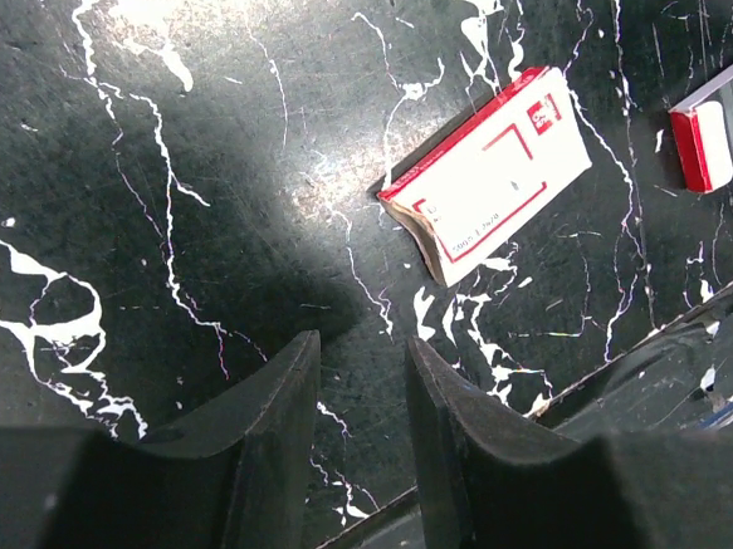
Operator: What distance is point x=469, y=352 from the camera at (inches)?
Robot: 7.7 in.
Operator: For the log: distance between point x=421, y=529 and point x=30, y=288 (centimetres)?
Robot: 18.7 cm.
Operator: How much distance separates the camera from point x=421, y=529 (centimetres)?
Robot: 22.4 cm.
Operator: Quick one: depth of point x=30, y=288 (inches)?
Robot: 5.3 in.
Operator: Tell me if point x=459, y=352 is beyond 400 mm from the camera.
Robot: No.
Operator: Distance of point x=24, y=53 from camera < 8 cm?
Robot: No.
